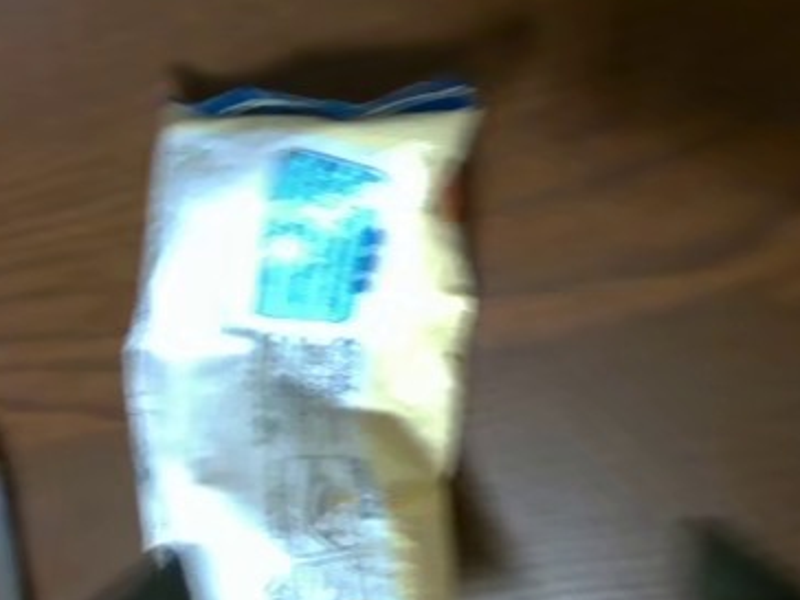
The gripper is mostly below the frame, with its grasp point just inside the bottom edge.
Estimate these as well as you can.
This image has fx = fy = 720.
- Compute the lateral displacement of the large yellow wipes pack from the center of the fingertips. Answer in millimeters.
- It comes to 37 millimeters left.
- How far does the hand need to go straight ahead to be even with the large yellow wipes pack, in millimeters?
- 129 millimeters along the approach axis.
